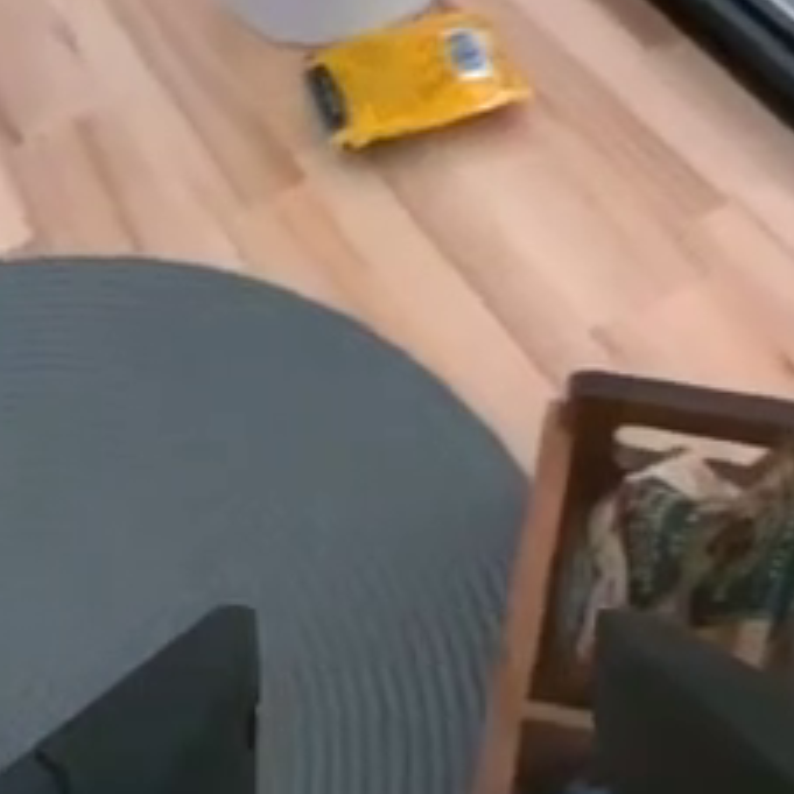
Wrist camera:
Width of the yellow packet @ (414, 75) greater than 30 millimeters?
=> Yep.
